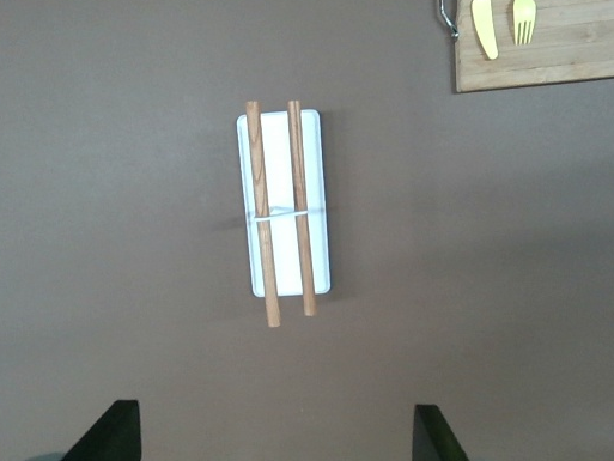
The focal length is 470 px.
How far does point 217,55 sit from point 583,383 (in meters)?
0.677

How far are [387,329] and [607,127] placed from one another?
0.390 meters

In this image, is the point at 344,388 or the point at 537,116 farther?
the point at 344,388

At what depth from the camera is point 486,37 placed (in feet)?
1.882

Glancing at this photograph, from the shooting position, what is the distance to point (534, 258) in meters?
0.627

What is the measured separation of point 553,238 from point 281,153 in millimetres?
382

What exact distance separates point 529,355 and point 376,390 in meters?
0.223

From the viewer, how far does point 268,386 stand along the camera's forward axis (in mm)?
660

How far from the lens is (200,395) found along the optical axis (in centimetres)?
66.4

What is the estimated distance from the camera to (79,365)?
0.659 m

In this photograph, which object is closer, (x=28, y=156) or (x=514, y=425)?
(x=28, y=156)

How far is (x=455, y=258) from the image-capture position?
0.629 m

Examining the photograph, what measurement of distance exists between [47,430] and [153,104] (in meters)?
0.504

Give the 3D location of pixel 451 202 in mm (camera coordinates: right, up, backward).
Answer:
(193, 36, -619)

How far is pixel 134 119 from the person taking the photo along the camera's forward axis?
23.99 inches

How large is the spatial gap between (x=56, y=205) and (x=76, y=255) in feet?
0.236

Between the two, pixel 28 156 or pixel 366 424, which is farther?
pixel 366 424

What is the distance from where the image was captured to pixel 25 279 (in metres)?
0.641

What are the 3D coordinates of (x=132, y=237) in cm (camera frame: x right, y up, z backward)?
(-23.8, -1.0, -63.2)

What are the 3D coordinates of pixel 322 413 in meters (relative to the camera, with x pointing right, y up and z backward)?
(0.023, -0.268, -0.664)

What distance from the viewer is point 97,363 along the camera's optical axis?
65.8cm
